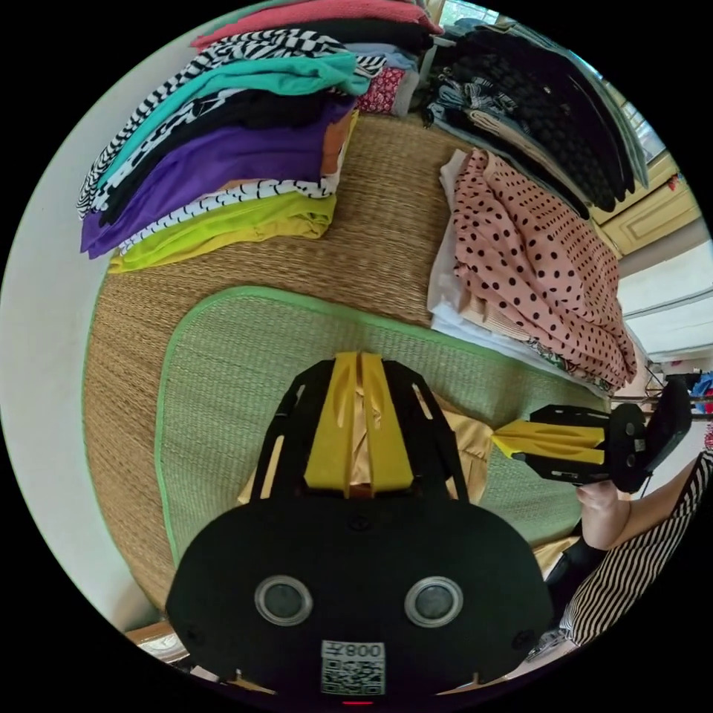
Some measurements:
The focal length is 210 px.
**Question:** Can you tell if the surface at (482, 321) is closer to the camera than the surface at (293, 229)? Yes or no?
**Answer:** Yes

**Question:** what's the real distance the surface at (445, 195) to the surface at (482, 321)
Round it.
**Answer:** 19 cm

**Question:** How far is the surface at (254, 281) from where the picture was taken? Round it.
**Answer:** 19 cm

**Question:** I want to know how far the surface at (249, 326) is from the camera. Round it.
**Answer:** 19 cm

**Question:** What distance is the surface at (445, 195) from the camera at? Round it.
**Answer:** 20 cm

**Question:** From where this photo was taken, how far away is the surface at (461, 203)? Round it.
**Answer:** 16 cm

